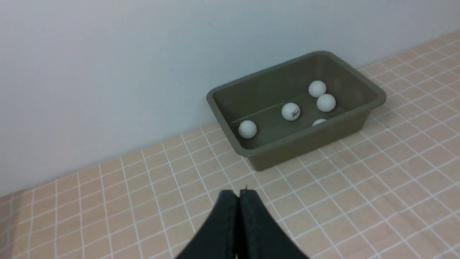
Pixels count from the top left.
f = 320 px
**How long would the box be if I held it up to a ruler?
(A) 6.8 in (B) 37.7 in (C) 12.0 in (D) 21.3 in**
(C)

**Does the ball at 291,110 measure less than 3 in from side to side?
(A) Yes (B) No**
(A)

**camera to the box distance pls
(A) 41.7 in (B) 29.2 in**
(B)

